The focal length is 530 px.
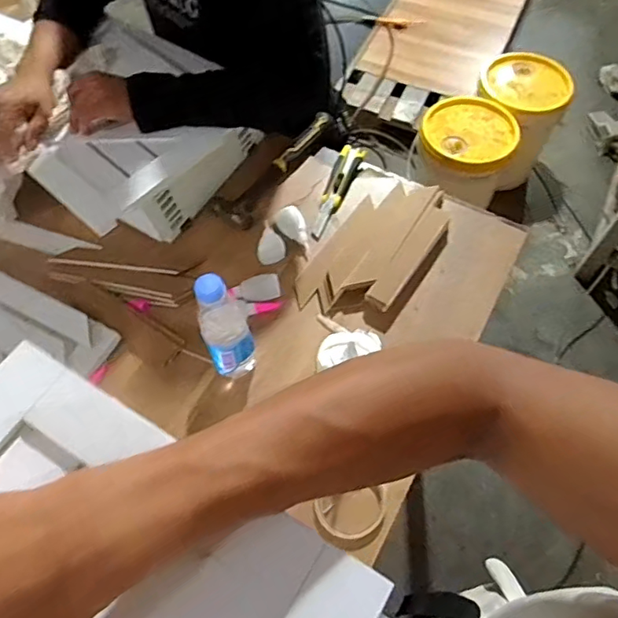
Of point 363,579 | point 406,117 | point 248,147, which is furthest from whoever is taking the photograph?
point 406,117

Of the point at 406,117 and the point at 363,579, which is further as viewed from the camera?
the point at 406,117

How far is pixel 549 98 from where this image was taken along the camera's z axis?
198.1cm

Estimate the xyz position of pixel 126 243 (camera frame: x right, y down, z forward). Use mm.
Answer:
(-299, -108, 875)

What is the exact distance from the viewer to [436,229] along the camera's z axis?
84.5 cm

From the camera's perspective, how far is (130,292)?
0.823 m

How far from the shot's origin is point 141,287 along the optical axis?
0.832 metres

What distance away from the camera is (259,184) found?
90.4 cm

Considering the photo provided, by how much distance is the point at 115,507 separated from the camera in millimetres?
232

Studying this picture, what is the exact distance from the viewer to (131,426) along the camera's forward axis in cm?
32.8

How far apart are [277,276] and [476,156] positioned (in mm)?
1162

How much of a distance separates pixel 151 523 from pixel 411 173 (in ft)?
6.611

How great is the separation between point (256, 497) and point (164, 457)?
49 millimetres

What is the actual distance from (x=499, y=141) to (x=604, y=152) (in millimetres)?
970

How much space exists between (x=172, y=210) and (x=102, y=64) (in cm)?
25.3

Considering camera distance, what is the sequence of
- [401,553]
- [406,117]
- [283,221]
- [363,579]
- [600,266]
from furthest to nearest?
[406,117] → [600,266] → [401,553] → [283,221] → [363,579]

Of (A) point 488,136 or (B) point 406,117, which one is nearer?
(A) point 488,136

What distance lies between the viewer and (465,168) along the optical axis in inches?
68.55

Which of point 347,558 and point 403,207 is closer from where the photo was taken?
point 347,558

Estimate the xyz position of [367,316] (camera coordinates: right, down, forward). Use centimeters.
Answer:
(8.8, 1.1, 79.9)

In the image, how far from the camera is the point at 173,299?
819 millimetres

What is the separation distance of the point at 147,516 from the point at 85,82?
0.673 metres

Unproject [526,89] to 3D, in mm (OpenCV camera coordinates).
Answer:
(831, -840, 2043)
